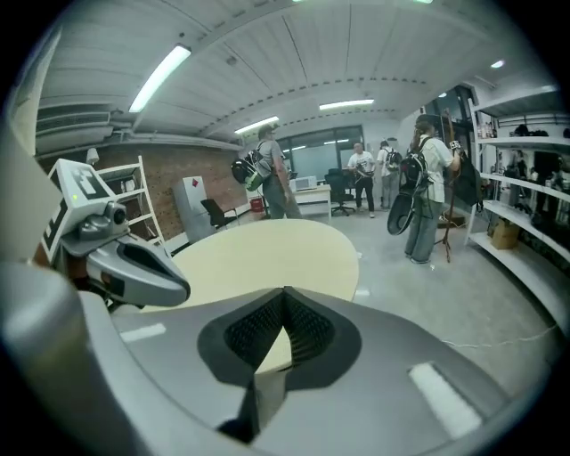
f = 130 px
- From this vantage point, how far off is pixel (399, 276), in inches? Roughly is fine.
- Around 43 inches
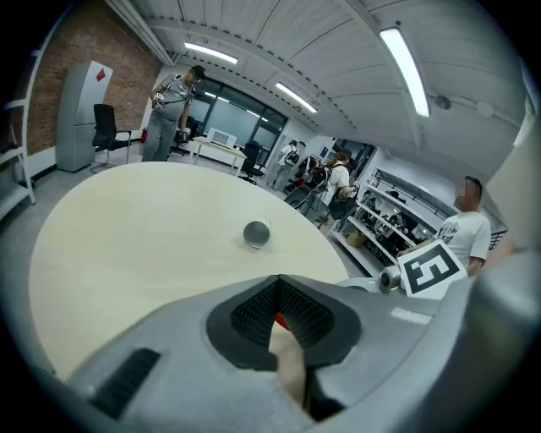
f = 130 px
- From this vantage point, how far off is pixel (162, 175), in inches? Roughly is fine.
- Around 15 inches
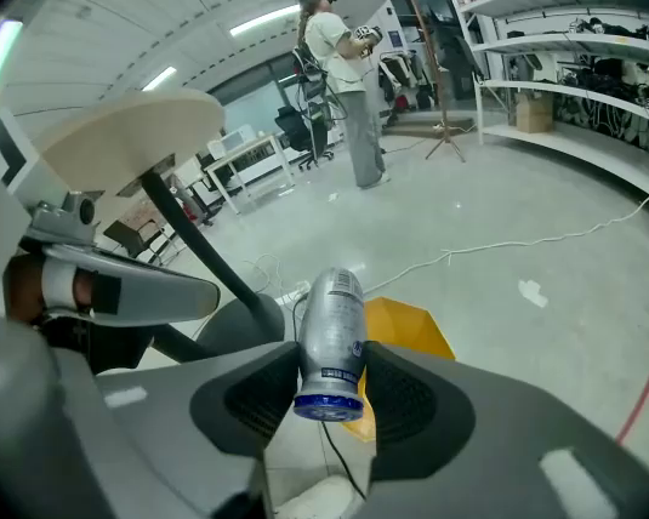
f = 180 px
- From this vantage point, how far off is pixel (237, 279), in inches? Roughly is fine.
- Around 32 inches
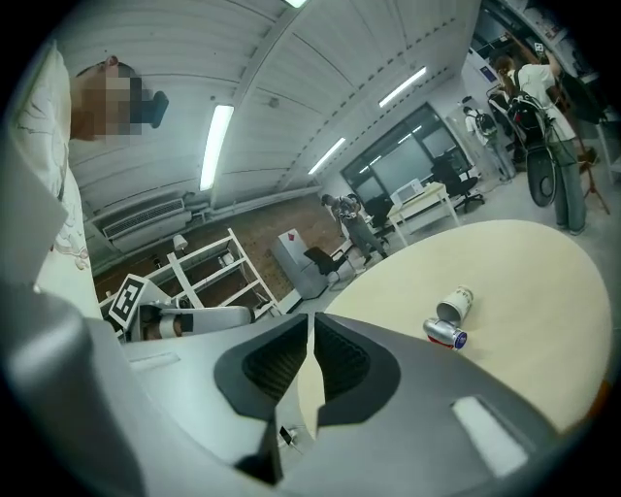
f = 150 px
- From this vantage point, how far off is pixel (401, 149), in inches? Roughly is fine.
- Around 139 inches
